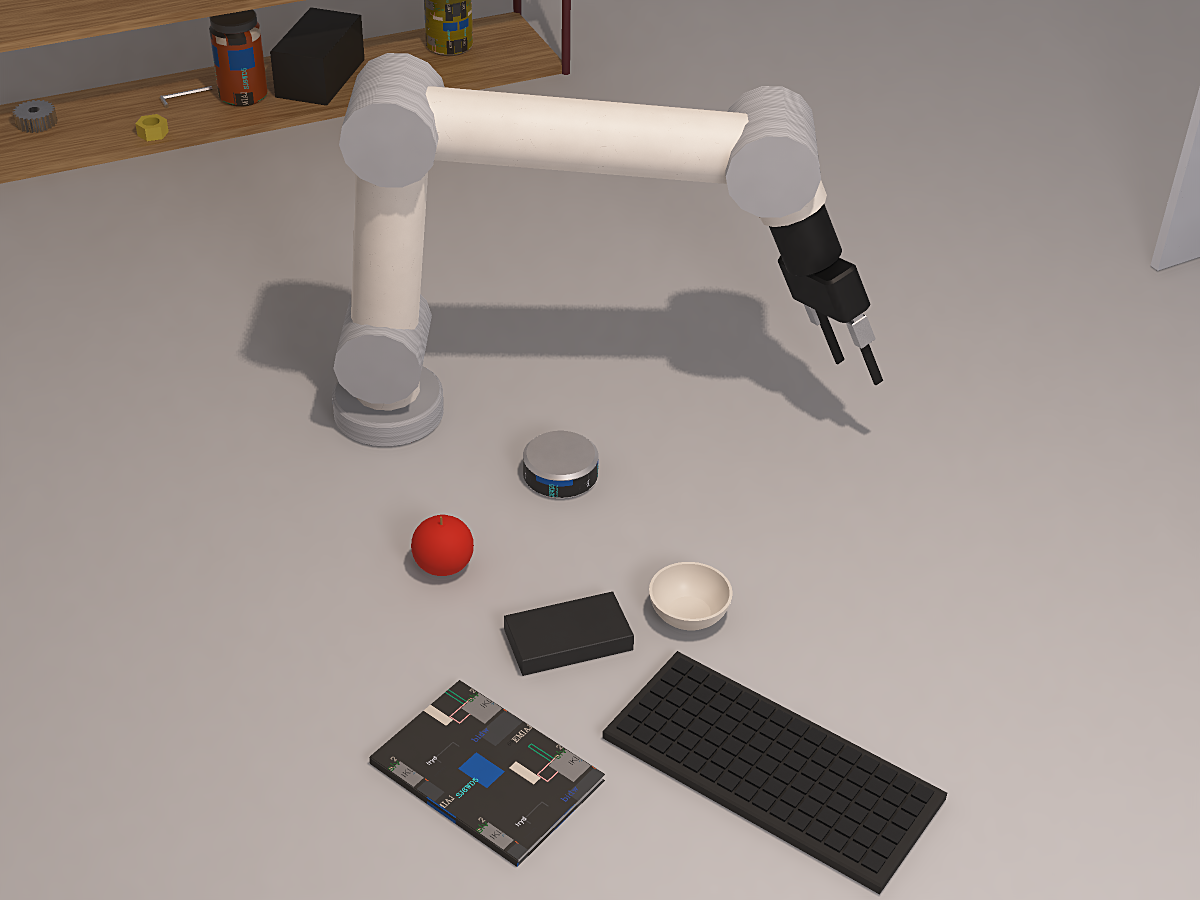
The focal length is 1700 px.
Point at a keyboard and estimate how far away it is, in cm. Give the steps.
Location: (777, 770)
Edges: (641, 690), (914, 844)
Apparent size = √((914 - 641)² + (844 - 690)²) = 313 px
Physical size ≈ 30.0 cm
Depth = focal length × physical size / apparent size = 1700 × 30.0 / 313 = 162.9 cm
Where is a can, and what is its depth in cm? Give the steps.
Location: (560, 464)
Edges: (523, 465), (597, 465)
Apparent size = 597 - 523 = 74 px
Physical size ≈ 8.2 cm
Depth = focal length × physical size / apparent size = 1700 × 8.2 / 74 = 188.4 cm
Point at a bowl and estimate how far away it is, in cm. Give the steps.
Location: (690, 595)
Edges: (650, 596), (731, 596)
Apparent size = 731 - 650 = 81 px
Physical size ≈ 8.4 cm
Depth = focal length × physical size / apparent size = 1700 × 8.4 / 81 = 176.3 cm
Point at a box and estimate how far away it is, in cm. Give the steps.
Location: (568, 633)
Edges: (511, 646), (626, 619)
Apparent size = √((626 - 511)² + (646 - 619)²) = 118 px
Physical size ≈ 12.1 cm
Depth = focal length × physical size / apparent size = 1700 × 12.1 / 118 = 174.3 cm
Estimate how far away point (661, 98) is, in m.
2.602
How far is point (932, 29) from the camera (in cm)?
279.8
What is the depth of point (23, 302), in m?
2.163
